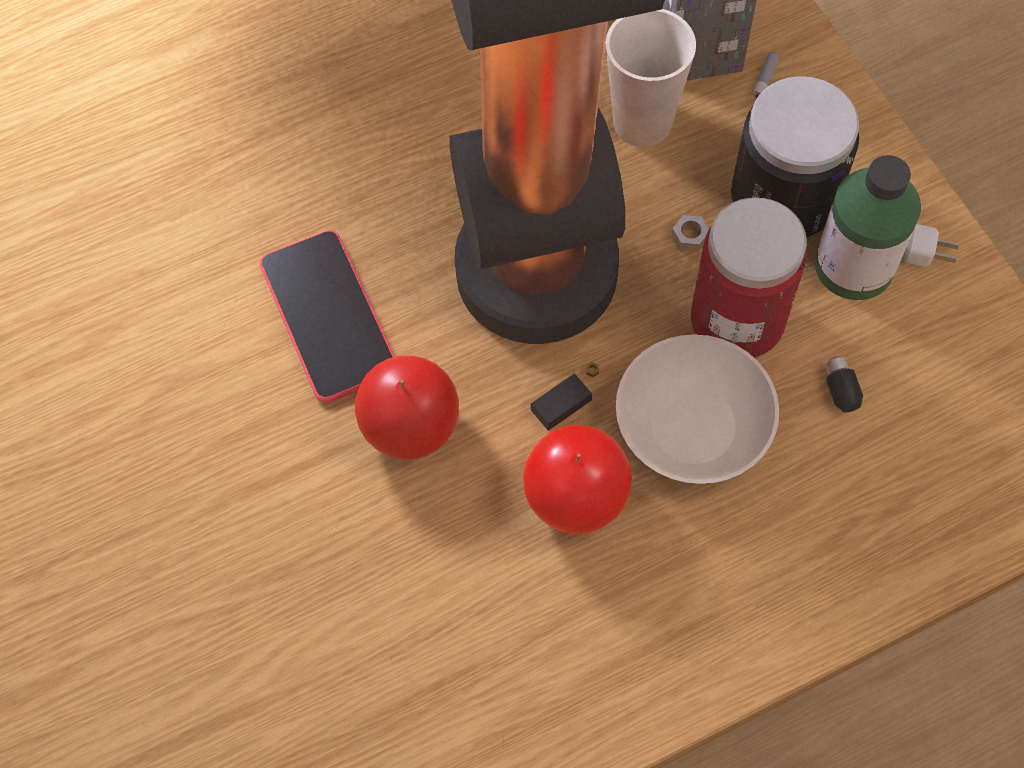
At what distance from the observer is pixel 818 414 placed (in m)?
1.155

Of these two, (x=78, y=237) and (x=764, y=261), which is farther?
(x=78, y=237)

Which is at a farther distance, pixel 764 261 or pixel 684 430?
pixel 684 430

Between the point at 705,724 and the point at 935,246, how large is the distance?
1.378ft

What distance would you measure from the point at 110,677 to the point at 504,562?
293 mm

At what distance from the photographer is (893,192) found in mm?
1082

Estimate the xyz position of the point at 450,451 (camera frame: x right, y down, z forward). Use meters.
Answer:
(-0.047, 0.051, 1.148)

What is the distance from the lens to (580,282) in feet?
3.829

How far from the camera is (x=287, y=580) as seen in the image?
1.107 m

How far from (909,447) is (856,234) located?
0.167 m

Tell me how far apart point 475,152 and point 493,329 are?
0.176 metres

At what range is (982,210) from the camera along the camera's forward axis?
2210 mm

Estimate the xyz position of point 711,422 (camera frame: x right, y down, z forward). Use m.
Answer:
(0.152, 0.029, 1.149)

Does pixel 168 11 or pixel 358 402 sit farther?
pixel 168 11

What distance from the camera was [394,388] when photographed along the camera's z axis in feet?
3.583

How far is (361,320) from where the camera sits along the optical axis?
46.73 inches

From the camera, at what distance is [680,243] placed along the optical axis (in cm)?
120.7
